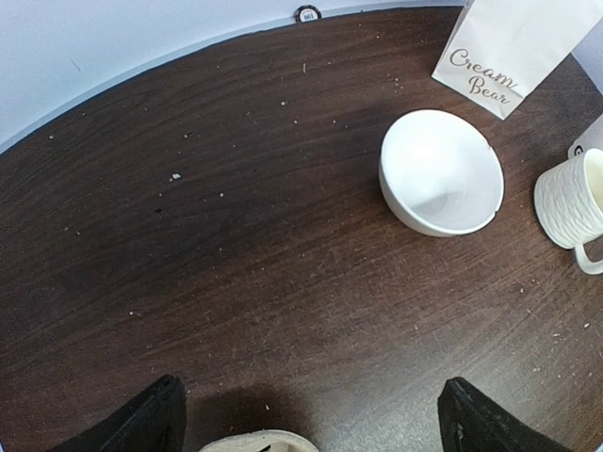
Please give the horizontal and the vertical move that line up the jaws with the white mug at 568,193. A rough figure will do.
right: 0.27 meters, up: 0.02 meters
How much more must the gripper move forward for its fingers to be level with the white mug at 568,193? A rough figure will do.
0.19 meters
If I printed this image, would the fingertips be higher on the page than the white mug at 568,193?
no
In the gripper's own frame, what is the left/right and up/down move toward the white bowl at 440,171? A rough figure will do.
right: 0.13 meters, up: 0.02 meters
